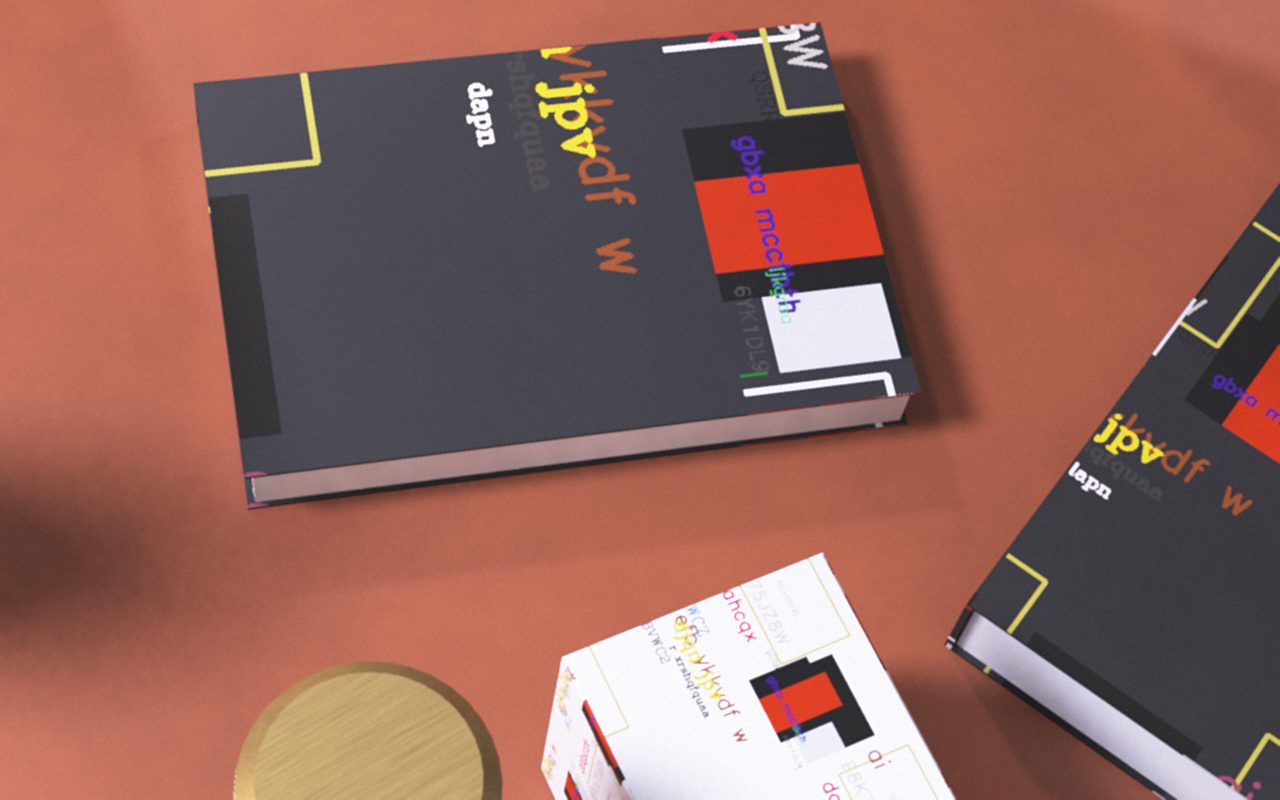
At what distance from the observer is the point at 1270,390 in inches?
26.66

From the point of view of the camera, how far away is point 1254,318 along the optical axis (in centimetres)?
68.7

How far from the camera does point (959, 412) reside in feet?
2.287

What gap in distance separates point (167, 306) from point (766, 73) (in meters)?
0.184

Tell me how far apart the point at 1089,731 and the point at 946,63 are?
8.50 inches

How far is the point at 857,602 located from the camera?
667 millimetres

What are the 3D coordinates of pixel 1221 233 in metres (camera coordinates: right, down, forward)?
(0.171, -0.049, 0.734)

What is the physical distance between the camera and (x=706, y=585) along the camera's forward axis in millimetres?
665

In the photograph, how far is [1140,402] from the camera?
67.1cm

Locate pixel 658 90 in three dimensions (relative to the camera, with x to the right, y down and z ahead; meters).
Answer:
(0.005, -0.089, 0.714)

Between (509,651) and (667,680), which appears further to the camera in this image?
(509,651)

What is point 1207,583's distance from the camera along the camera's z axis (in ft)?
2.125

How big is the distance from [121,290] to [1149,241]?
296mm

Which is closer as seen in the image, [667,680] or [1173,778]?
[667,680]

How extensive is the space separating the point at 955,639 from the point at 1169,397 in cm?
8.9

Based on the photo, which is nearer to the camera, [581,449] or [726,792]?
[726,792]

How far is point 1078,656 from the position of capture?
0.634m
